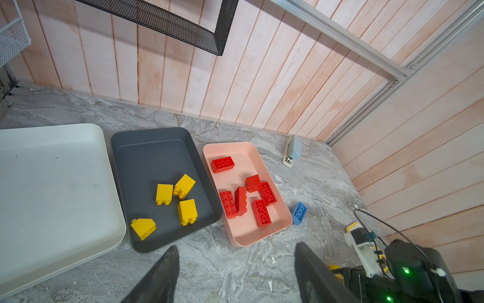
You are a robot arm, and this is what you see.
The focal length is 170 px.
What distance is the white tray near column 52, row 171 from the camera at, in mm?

336

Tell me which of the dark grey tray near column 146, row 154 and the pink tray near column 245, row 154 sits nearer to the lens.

dark grey tray

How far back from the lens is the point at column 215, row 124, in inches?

24.3

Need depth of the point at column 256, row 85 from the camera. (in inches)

23.6

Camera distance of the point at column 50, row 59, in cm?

42.5

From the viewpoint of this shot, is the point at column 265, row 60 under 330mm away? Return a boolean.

False

